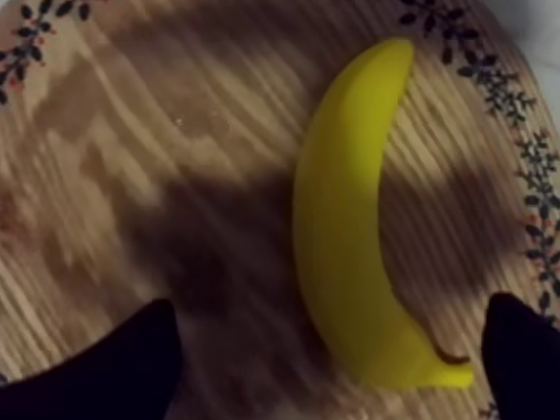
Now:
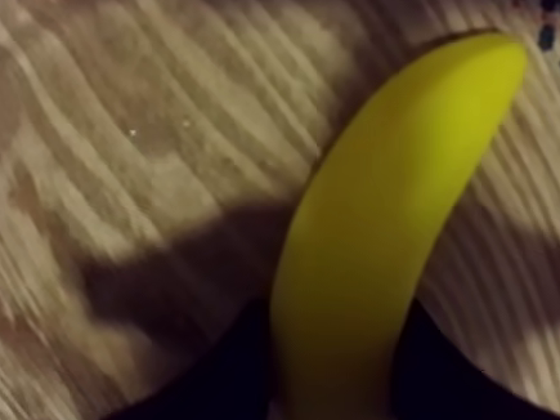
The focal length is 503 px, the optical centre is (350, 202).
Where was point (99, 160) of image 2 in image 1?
[154, 140]
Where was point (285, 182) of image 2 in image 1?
[281, 153]
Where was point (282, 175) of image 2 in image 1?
[279, 149]
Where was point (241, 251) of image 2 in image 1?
[251, 201]
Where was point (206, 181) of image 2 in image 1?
[229, 153]
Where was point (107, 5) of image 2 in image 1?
[164, 36]
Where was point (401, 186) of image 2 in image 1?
[355, 138]
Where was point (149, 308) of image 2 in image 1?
[184, 247]
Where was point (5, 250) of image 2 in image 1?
[73, 209]
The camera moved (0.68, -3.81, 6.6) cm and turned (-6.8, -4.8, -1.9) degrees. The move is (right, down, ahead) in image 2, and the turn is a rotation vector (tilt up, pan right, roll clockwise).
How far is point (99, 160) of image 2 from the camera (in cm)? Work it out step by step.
Match in image 1: (154, 140)
Lens distortion: too large to triangulate
Estimated depth ≈ 12.3 cm
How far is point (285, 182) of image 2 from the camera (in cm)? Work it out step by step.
Match in image 1: (281, 153)
Lens distortion: small
Corrected for the turn = (281, 153) rotated by (6.8, 4.8, 1.9) degrees = (325, 91)
Shift in y = 91 − 182 = -91 px
Pixels from centre = 91 − 202 = -111 px
Depth = (focal length × move down − pixels from centre × move ahead) / shift = (503 × (-3.81) − (-111) × 6.6) / (-91) = (-1916.43 − (-732.6)) / (-91) = -1183.83 / (-91) = 13.0 cm
